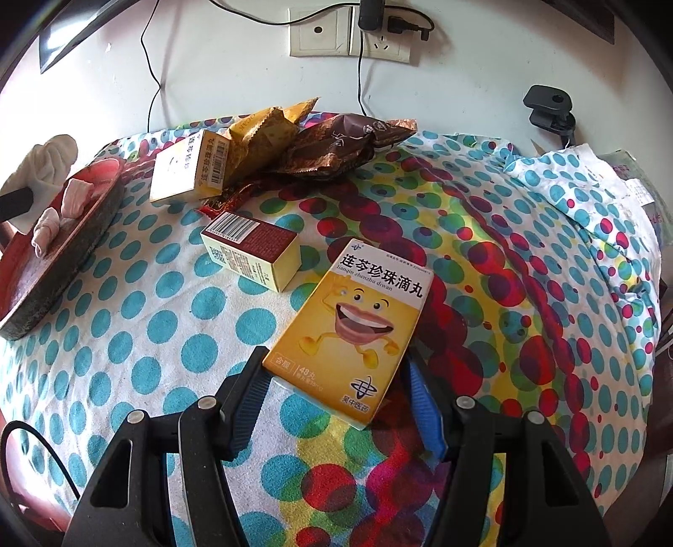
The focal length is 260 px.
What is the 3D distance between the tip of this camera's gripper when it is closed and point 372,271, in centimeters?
4.7

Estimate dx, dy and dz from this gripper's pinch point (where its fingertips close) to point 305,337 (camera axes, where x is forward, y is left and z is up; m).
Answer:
(-0.020, 0.014, 0.015)

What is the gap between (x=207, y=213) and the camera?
7.30 inches

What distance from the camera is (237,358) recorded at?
0.13 m

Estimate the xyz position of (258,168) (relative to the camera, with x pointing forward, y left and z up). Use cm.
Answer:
(21.9, 7.2, 11.1)

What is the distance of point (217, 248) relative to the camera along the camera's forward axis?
154mm

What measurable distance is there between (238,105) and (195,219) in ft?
0.87

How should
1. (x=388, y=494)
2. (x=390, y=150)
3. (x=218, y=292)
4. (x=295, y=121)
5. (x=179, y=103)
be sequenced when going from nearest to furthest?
(x=388, y=494) < (x=218, y=292) < (x=295, y=121) < (x=390, y=150) < (x=179, y=103)

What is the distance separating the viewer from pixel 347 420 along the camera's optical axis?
97 millimetres

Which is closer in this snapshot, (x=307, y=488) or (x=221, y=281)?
(x=307, y=488)

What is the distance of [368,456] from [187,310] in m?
0.14

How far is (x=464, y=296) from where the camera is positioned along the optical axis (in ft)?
0.53

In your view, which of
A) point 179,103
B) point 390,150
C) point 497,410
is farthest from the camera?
point 179,103

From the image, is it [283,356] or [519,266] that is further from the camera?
[519,266]

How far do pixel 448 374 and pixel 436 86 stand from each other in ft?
1.26

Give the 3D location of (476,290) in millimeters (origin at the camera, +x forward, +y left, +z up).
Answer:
(164, -100, -3)

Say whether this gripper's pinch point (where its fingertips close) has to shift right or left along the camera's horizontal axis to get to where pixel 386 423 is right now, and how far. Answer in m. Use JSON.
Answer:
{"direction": "right", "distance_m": 0.024}

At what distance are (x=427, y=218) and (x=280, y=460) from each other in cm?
20.8

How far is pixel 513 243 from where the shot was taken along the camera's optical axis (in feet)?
0.65

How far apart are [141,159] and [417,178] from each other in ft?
1.42

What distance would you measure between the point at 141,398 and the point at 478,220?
0.944ft

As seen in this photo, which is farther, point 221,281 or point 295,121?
point 295,121

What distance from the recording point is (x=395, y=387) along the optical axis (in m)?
0.12

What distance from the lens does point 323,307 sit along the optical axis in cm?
11.8

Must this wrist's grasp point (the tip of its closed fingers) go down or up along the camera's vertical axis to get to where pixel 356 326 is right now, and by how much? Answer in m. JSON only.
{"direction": "up", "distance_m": 0.019}

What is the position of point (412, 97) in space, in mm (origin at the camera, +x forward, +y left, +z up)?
(299, -114, 281)

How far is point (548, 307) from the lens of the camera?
0.509ft
